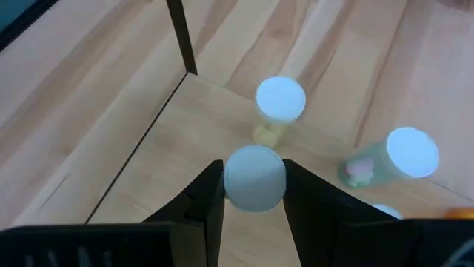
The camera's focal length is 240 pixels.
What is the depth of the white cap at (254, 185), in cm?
9.1
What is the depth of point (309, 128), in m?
0.23
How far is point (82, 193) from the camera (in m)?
0.21
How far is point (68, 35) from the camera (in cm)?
26.7
